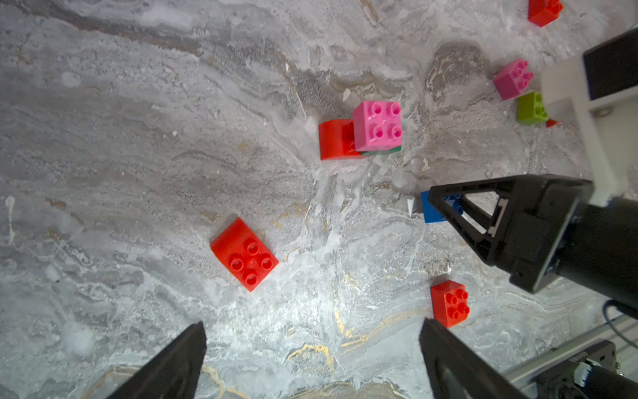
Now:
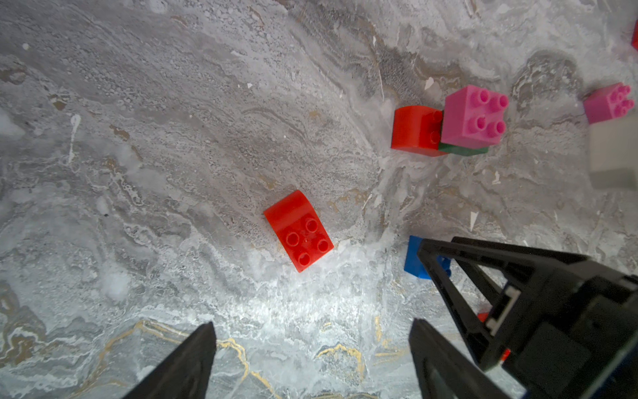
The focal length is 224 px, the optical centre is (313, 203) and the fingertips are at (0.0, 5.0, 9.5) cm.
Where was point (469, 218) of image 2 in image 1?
[406, 206]
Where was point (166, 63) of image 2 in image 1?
[89, 130]
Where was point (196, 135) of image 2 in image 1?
[132, 189]
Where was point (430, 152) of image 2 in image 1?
[357, 156]
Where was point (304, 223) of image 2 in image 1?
[246, 247]
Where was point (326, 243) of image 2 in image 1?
[269, 260]
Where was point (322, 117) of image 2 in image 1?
[250, 147]
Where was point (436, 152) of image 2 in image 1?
[361, 156]
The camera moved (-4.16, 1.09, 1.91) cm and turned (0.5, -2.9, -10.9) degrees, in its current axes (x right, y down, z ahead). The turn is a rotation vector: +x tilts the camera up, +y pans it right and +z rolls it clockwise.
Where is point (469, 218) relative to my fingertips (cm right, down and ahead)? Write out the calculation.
Same point in image 1: (406, 206)
Lens distortion: small
With the camera's turn undone = (406, 206) rotated by (-0.5, 2.9, 10.9) degrees = (417, 227)
Shift in x = 417 - 469 = -52 px
Pixels from centre = 417 - 313 = 104 px
Depth = (focal length × move right - pixels from centre × move ahead) / shift = (224 × (-4.16) - 104 × 1.91) / (-52) = (-931.84 - 198.64) / (-52) = -1130.48 / (-52) = 21.7 cm
Right of the camera ≈ 15.2 cm
Down from the camera ≈ 1.3 cm
From the fingertips = (right, down, depth) - fingertips = (15.2, 1.3, 21.7) - (0.0, 5.0, 9.5) = (15.2, -3.7, 12.2) cm
Between the fingers? no
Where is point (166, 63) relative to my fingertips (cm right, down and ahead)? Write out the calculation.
Same point in image 1: (89, 130)
Lens distortion: small
With the camera's turn undone = (89, 130) rotated by (-0.5, 2.9, 10.9) degrees = (128, 97)
Shift in x = 128 - 166 = -38 px
Pixels from centre = 128 - 313 = -185 px
Depth = (focal length × move right - pixels from centre × move ahead) / shift = (224 × (-4.16) - (-185) × 1.91) / (-38) = (-931.84 - (-353.35)) / (-38) = -578.49 / (-38) = 15.2 cm
Right of the camera ≈ -10.0 cm
Down from the camera ≈ -8.9 cm
From the fingertips = (right, down, depth) - fingertips = (-10.0, -8.9, 15.2) - (0.0, 5.0, 9.5) = (-10.0, -13.9, 5.7) cm
Between the fingers? no
